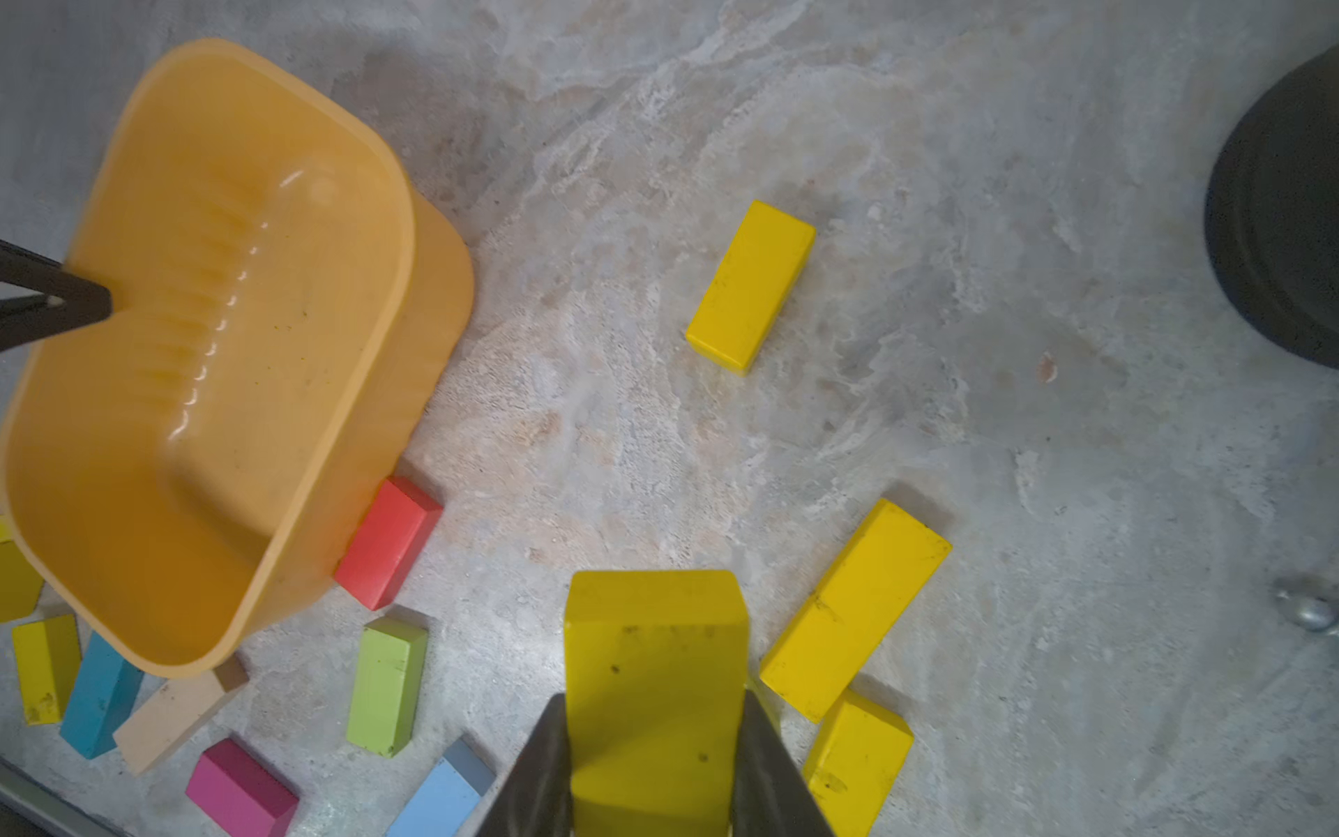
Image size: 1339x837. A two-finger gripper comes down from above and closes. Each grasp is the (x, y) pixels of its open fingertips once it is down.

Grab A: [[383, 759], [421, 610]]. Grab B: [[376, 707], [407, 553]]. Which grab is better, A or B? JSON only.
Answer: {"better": "A", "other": "finger_hits_object"}

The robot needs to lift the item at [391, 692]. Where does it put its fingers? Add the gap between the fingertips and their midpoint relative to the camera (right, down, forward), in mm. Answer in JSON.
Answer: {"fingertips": [[343, 702], [446, 659]], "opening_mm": 71, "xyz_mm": [-141, 125, 256]}

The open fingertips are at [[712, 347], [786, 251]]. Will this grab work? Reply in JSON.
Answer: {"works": false, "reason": "too_narrow"}

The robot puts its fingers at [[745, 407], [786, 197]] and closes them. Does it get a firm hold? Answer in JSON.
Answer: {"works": true}

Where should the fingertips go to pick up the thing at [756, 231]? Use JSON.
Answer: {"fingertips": [[699, 273], [799, 327]]}

